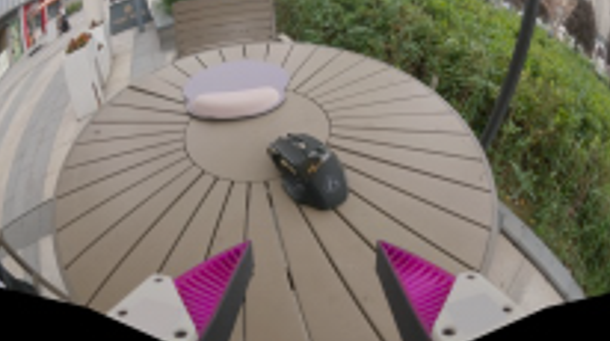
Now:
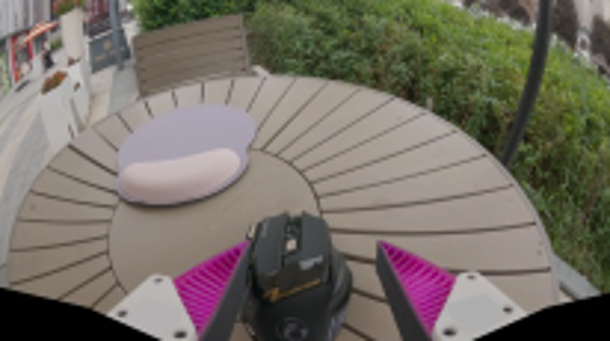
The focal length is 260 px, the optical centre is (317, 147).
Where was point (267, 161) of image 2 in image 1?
[298, 99]
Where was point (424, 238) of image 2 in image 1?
[394, 149]
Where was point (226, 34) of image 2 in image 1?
[257, 5]
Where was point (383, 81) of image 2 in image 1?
[394, 57]
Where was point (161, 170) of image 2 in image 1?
[226, 97]
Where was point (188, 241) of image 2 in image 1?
[245, 138]
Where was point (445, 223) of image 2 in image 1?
[410, 144]
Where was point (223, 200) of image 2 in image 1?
[268, 118]
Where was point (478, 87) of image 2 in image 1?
[478, 71]
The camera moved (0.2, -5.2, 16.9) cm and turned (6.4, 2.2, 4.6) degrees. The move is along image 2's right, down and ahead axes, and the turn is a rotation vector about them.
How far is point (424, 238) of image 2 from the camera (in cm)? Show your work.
Same point in image 1: (394, 149)
Lens distortion: too large to triangulate
Depth ≈ 23.2 cm
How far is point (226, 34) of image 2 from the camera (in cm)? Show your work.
Same point in image 1: (257, 5)
Lens distortion: too large to triangulate
Depth ≈ 94.9 cm
